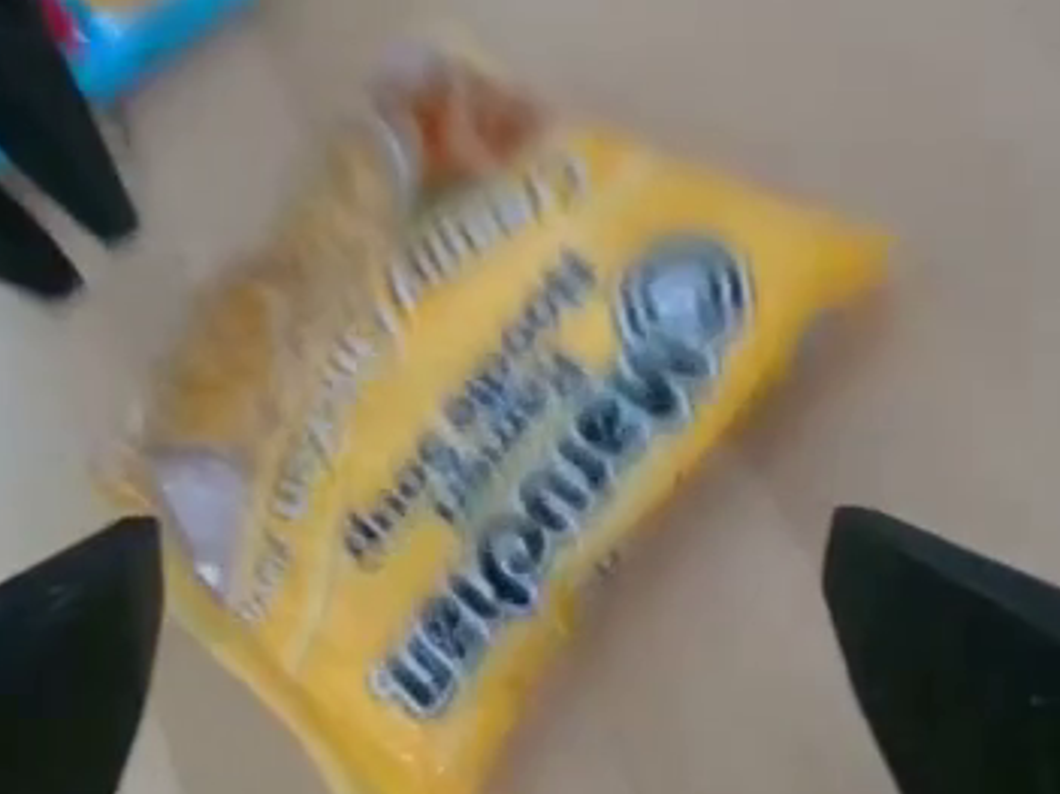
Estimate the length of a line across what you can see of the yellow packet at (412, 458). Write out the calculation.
Actual size ≈ 13.3 cm
Endpoints: (244, 685), (647, 145)
Size in pixels = √((647 − 244)² + (685 − 145)²) = 674 px
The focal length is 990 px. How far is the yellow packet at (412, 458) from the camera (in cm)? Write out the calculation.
Depth = focal length × actual size / size in pixels = 990 × 13.3 / 674 = 19.5 cm
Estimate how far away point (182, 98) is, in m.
0.293
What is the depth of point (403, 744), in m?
0.176
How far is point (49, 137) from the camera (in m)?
0.156
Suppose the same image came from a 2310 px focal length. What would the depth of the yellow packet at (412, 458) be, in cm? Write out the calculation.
Depth = focal length × actual size / size in pixels = 2310 × 13.3 / 674 = 45.6 cm
